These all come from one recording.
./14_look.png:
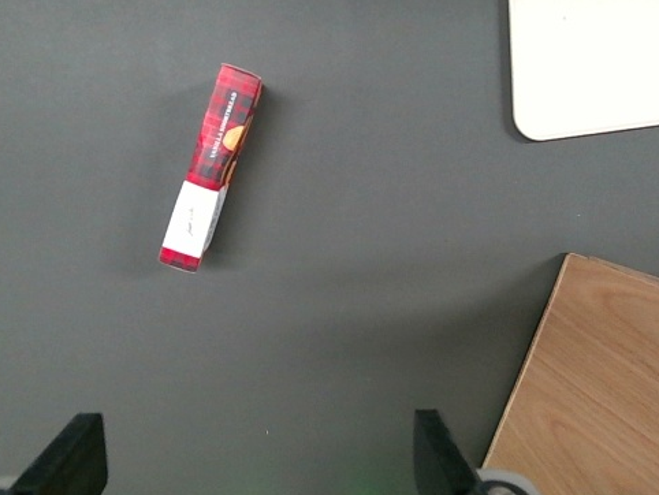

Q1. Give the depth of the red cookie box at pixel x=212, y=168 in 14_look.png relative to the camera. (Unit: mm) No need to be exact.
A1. 524 mm

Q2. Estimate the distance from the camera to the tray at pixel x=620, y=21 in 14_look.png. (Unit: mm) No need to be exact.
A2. 636 mm

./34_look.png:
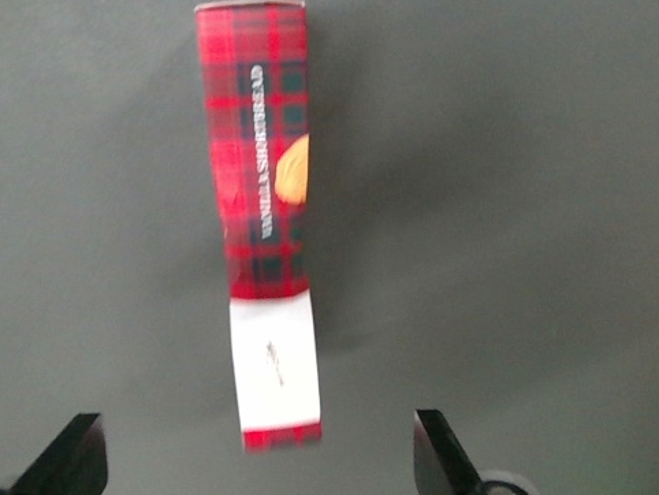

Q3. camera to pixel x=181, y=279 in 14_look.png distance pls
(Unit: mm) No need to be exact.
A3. 652 mm

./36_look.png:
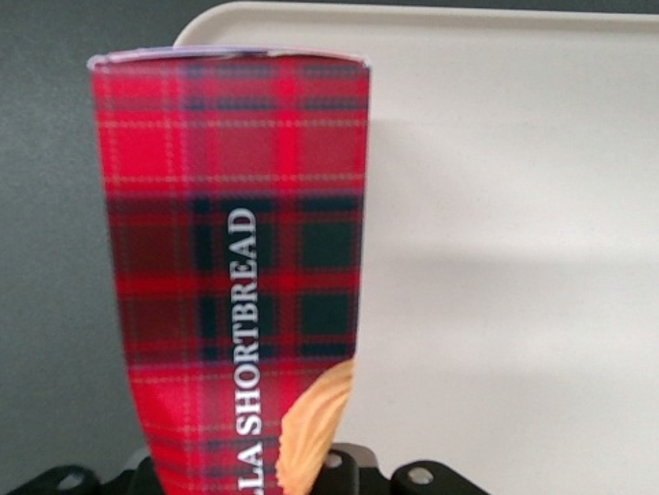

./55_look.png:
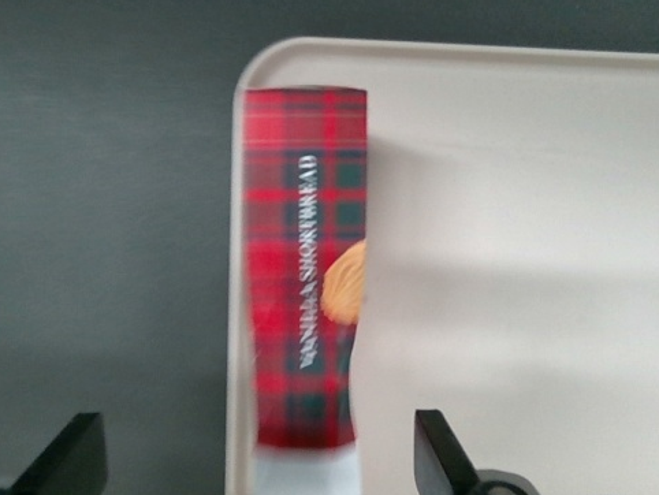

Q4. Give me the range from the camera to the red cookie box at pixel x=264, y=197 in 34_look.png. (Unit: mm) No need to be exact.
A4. 217 mm

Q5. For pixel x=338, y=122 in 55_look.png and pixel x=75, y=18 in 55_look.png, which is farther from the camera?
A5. pixel x=75, y=18 in 55_look.png

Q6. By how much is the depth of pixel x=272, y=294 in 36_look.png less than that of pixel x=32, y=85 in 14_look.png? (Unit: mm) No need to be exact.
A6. 493 mm

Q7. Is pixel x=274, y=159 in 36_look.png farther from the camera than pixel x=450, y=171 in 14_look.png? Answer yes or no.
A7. no

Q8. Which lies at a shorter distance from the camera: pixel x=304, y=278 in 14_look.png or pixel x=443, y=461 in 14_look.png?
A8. pixel x=443, y=461 in 14_look.png

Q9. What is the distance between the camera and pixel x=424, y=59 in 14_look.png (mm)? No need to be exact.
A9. 624 mm

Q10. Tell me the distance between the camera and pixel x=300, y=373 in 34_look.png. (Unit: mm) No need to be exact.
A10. 256 mm

